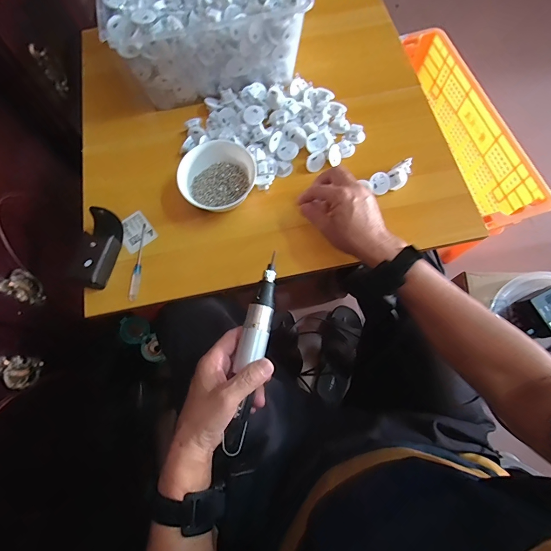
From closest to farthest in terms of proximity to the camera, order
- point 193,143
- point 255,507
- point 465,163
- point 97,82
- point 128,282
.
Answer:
point 255,507, point 128,282, point 193,143, point 97,82, point 465,163

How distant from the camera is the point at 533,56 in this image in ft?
5.318

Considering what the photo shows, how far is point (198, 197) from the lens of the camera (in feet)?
1.685

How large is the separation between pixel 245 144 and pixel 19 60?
0.333 m

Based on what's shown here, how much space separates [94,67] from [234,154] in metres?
0.344

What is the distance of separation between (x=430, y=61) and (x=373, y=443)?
980mm

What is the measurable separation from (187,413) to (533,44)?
2.156 meters

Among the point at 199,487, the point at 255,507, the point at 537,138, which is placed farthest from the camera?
the point at 537,138

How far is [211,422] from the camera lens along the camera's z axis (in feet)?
1.127

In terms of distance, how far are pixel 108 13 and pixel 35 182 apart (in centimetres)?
27.1

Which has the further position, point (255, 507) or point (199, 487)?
point (255, 507)

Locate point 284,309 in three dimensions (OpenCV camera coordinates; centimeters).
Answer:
(2.6, 9.5, 95.6)

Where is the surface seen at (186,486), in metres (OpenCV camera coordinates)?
(-0.087, 0.205, 0.332)

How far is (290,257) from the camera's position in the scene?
1.683 feet

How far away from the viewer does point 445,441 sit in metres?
0.445

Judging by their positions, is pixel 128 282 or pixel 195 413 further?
pixel 128 282

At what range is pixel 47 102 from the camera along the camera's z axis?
54.8cm

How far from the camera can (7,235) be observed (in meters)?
0.456

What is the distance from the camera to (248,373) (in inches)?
14.09

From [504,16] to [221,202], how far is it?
5.944ft

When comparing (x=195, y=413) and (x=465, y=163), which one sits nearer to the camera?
(x=195, y=413)

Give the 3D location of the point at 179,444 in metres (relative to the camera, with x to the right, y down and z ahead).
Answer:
(-0.097, 0.169, 0.343)

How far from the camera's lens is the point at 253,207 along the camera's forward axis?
536mm
